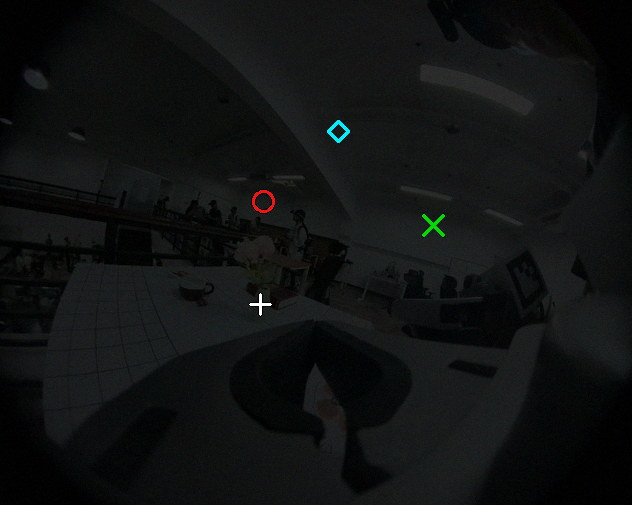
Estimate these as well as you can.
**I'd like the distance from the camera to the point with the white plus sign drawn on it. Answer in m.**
0.47

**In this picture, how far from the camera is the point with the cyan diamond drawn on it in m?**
2.23

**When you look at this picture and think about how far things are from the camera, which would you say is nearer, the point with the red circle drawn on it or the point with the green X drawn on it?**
point with the green X drawn on it

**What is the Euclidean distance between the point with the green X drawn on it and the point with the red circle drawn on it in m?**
6.08

